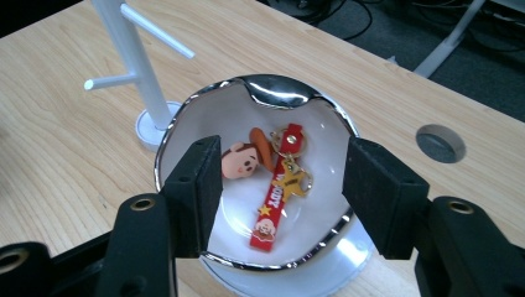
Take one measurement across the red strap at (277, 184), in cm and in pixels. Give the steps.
Physical size ≈ 10.2 cm
Endpoints: (259, 247), (296, 125)
Size in pixels = √((296 − 259)² + (247 − 125)²) = 127 px
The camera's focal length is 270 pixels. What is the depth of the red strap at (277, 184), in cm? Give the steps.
Distance = focal length × physical size / size in pixels = 270 × 10.2 / 127 = 21.7 cm
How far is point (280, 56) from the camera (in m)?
0.357
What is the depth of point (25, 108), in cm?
31.0
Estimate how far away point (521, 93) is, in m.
1.220
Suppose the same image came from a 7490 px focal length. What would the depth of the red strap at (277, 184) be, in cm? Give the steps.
Distance = focal length × physical size / size in pixels = 7490 × 10.2 / 127 = 601.6 cm
